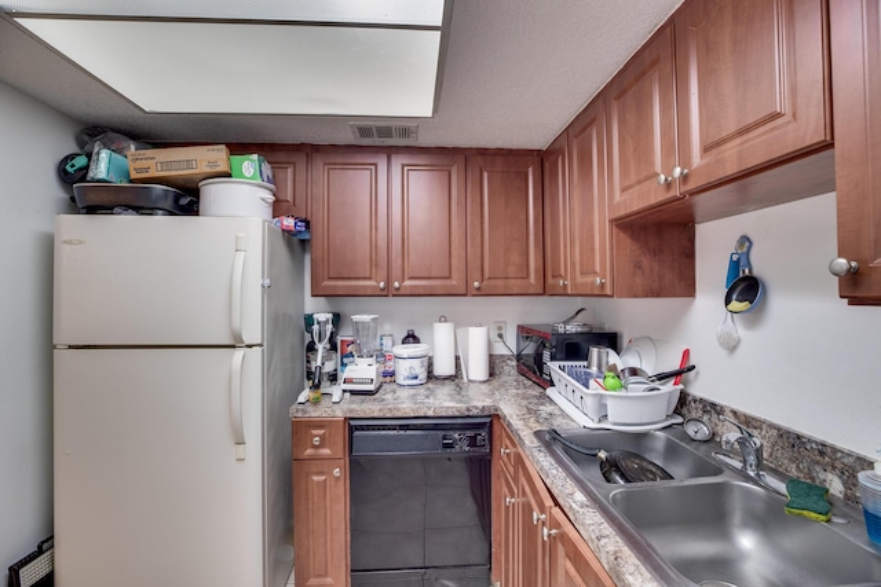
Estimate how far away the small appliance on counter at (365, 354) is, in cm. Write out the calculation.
Edge pixels: (365, 314), (361, 393)
Real size ≈ 38.7 cm
Size in the image = √((365 − 361)² + (393 − 314)²) = 79 px
Focal length ≈ 360 px
Distance = focal length × real size / size in the image = 360 × 38.7 / 79 = 176.4 cm
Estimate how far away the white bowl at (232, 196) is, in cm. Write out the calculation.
Edge pixels: (199, 194), (275, 199)
Real size ≈ 33.6 cm
Size in the image = √((275 − 199)² + (199 − 194)²) = 76 px
Distance = focal length × real size / size in the image = 360 × 33.6 / 76 = 159.2 cm
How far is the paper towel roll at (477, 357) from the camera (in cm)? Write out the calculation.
Edge pixels: (478, 326), (478, 382)
Real size ≈ 30.8 cm
Size in the image = 382 − 326 = 56 px
Distance = focal length × real size / size in the image = 360 × 30.8 / 56 = 198.0 cm
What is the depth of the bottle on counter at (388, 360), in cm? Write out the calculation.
Edge pixels: (387, 333), (387, 382)
Real size ≈ 26.6 cm
Size in the image = 382 − 333 = 49 px
Distance = focal length × real size / size in the image = 360 × 26.6 / 49 = 195.4 cm
